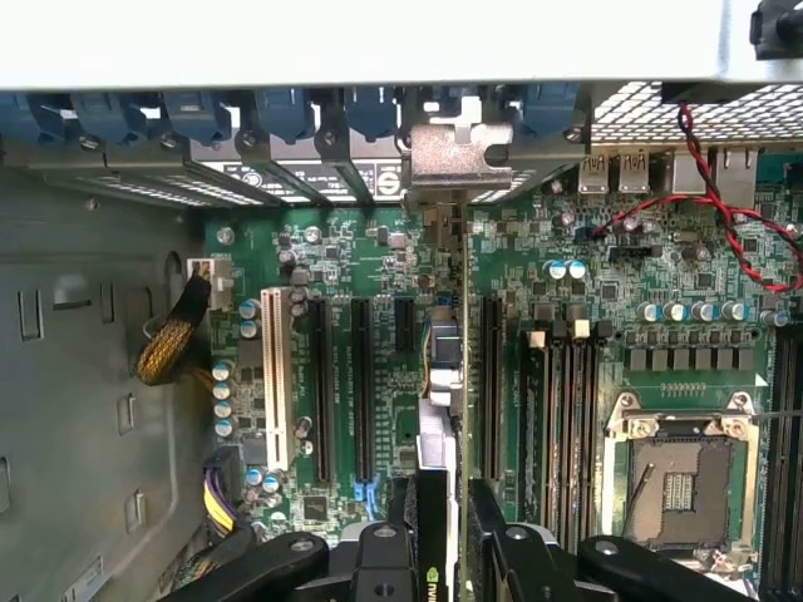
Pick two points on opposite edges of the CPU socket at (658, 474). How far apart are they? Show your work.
Actual span ≈ 7.6 cm
Edge pixels: (603, 472), (755, 479)
Apparent span = √((755 - 603)² + (479 - 472)²) = 152 px
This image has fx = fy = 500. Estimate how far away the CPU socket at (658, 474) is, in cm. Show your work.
Distance = focal length · actual span / apparent span = 500 · 7.6 / 152 = 25.0 cm
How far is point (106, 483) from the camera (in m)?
0.170
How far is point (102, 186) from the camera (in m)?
0.148
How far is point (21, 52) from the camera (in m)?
0.081
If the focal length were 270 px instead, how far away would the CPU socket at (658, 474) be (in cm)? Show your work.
Distance = focal length · actual span / apparent span = 270 · 7.6 / 152 = 13.5 cm
